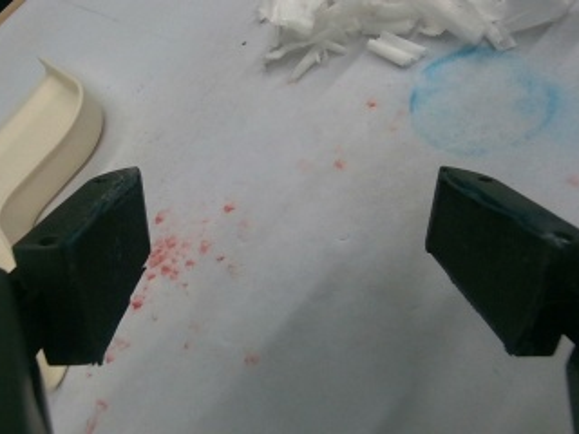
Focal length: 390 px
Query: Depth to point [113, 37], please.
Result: roughly 25.3 cm
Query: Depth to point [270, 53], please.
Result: roughly 19.1 cm
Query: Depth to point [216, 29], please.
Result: roughly 21.6 cm
